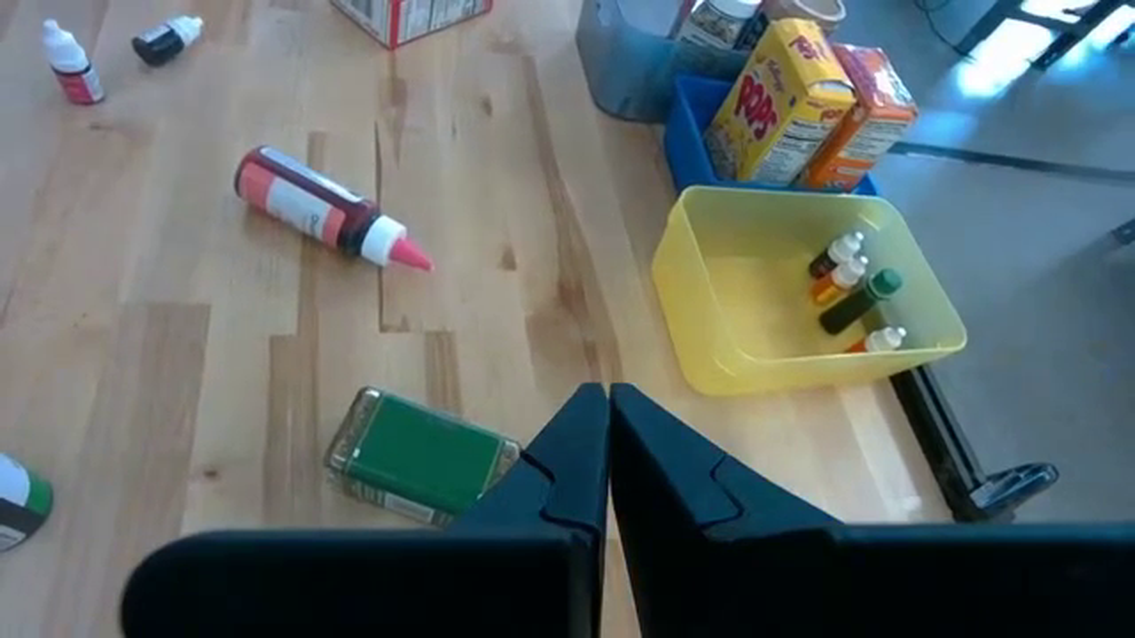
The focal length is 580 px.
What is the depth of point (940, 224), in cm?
198.5
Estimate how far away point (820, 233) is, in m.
0.437
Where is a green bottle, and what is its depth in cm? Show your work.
Location: (422, 459)
Edges: (400, 512), (439, 411)
Span in the image = sqrt((439 - 400)^2 + (512 - 411)^2) = 108 px
Physical span: about 4.8 cm
Depth = focal length * physical span / span in the image = 580 * 4.8 / 108 = 25.8 cm
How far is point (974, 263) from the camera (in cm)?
192.5
